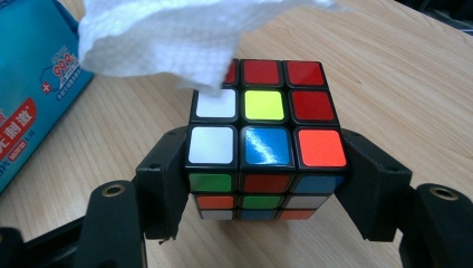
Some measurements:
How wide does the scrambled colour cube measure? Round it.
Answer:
5 centimetres.
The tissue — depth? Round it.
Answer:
8 centimetres.
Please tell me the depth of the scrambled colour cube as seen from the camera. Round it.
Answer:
8 centimetres.
